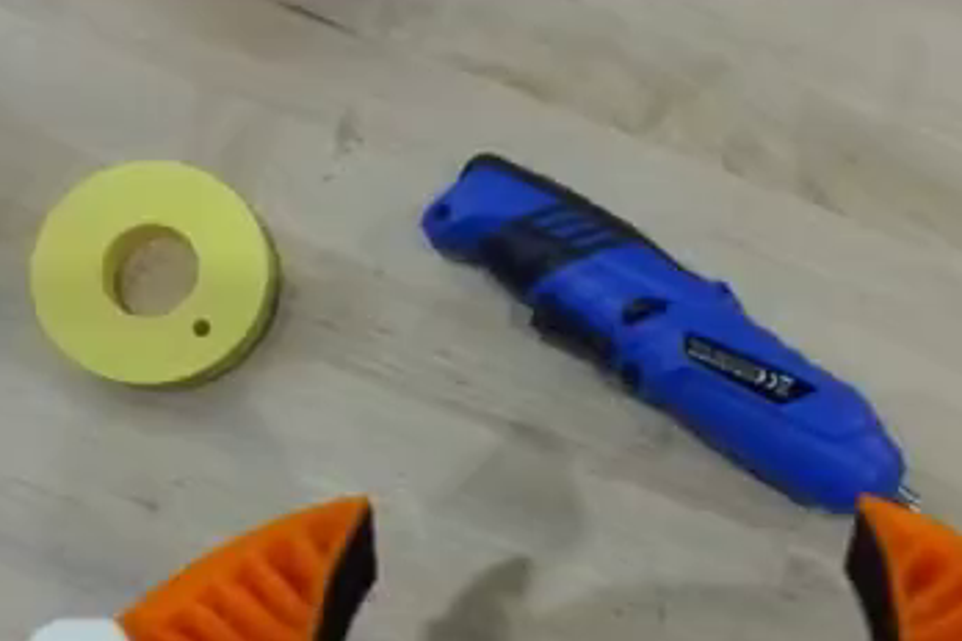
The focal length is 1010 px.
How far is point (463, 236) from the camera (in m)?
0.387
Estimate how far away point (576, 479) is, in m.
0.408
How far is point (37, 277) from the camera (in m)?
0.387
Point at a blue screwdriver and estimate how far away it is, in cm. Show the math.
Pixel: (664, 327)
Endpoints: (640, 396), (718, 282)
Size in the image = sqrt((718 - 640)^2 + (396 - 282)^2) = 138 px
Actual size ≈ 5.3 cm
Depth = focal length * actual size / size in the image = 1010 * 5.3 / 138 = 38.8 cm
